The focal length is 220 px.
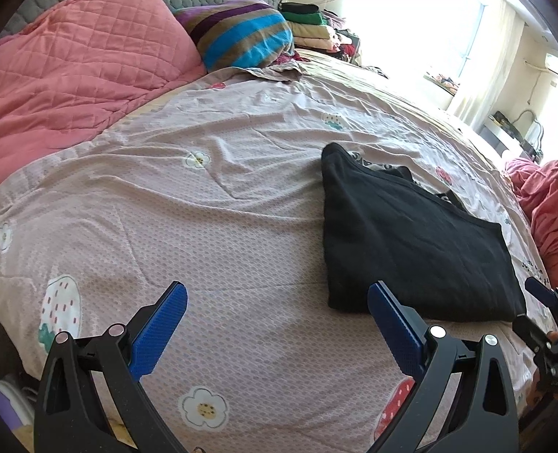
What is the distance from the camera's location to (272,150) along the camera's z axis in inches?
12.06

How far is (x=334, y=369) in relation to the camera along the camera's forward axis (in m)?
0.137

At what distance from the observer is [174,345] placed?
125 mm

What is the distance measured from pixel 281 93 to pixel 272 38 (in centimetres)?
35.4

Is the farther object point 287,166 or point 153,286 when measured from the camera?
point 287,166

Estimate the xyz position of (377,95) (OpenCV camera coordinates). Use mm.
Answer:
(419, -550, 757)

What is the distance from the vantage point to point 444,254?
0.697ft

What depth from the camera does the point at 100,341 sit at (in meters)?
0.052

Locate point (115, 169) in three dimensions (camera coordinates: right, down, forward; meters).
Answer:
(-0.197, -0.069, 0.212)

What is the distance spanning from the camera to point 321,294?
178mm

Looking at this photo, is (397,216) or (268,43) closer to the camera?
(397,216)

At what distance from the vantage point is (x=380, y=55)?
6.209 feet

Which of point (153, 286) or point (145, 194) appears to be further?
point (145, 194)

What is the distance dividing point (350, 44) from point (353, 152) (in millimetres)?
2272

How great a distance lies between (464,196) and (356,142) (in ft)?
1.045

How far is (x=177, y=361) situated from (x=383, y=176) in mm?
329

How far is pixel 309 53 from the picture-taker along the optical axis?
118.0 centimetres

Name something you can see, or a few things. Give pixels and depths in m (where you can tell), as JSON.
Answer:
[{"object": "black garment", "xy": [413, 239], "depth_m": 0.209}, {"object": "red blanket", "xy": [548, 209]}, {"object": "pink bedsheet", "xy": [203, 224], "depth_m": 0.195}]
